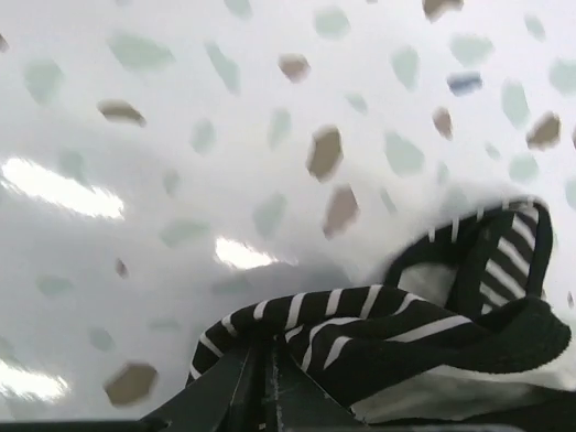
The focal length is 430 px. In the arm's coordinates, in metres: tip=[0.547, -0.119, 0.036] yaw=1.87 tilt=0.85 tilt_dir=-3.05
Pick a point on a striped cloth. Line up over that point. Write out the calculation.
Striped cloth: at (490, 357)
Where the gripper would land: (256, 331)
Error right in the picture ≈ 0.046 m
Error up in the picture ≈ 0.003 m
Picture right, in the arm's axes = (cos(yaw), sin(yaw)) = (cos(1.87), sin(1.87)) = (-0.295, 0.956)
Picture up, in the arm's axes = (-sin(yaw), cos(yaw)) = (-0.956, -0.295)
Move = error right × picture right + error up × picture up = 0.046 × (-0.295, 0.956) + 0.003 × (-0.956, -0.295) = (-0.016, 0.043) m
Target = tip + move = (0.547, -0.119) + (-0.016, 0.043) = (0.531, -0.076) m
Length of the move = √((-0.016)² + 0.043²) = 0.046 m
Lined up before moving (within 0.02 m)? 0.046 ≥ 0.02, so no
